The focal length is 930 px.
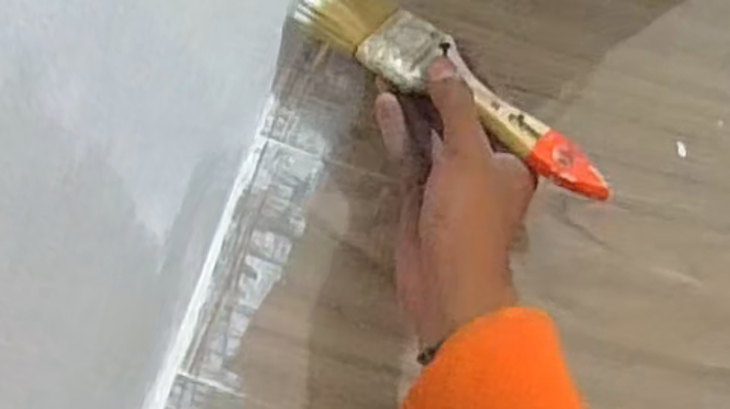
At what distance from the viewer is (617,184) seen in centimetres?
56.5

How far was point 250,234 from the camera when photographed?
0.571 metres

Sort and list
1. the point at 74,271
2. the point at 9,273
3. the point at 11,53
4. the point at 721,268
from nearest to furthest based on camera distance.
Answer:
1. the point at 11,53
2. the point at 9,273
3. the point at 74,271
4. the point at 721,268

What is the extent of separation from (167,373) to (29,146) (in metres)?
0.267

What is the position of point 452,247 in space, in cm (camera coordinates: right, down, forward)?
(4.3, 2.1, 46.1)

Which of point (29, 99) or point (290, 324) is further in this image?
point (290, 324)

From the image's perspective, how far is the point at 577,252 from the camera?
54.6 centimetres

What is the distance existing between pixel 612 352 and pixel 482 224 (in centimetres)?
12.8

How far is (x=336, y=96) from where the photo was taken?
576 millimetres

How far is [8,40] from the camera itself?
285 millimetres

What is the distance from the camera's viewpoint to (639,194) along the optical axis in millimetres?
562

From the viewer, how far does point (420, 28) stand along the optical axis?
0.542 meters

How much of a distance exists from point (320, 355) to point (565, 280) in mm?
154

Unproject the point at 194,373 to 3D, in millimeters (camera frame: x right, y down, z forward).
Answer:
(-101, 100, 566)

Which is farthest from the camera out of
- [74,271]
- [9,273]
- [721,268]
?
[721,268]

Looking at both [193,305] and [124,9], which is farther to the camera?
[193,305]

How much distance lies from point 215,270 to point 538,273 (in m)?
0.194

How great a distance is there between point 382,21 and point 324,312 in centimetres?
17.8

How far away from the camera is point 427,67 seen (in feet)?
1.713

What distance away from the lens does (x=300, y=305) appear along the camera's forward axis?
56.9cm

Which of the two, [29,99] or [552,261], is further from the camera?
[552,261]

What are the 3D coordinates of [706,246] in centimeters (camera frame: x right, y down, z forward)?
(20.5, 2.5, 54.9)

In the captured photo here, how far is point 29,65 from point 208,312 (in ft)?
0.952
